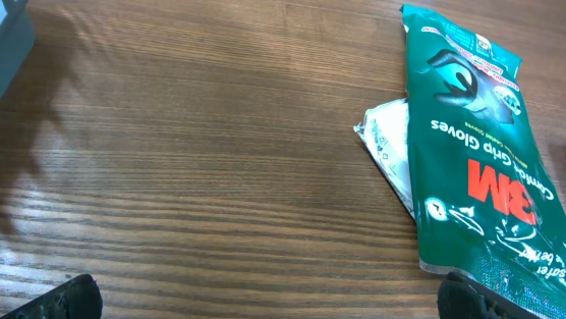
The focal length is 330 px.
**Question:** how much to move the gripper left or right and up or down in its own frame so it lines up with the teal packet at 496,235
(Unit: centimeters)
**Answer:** The gripper should go 14.2 centimeters right and 5.3 centimeters down.

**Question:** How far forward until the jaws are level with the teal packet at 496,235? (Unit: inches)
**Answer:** Around 3.9 inches forward.

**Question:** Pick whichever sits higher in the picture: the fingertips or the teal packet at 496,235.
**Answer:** The teal packet at 496,235 is higher in the picture.

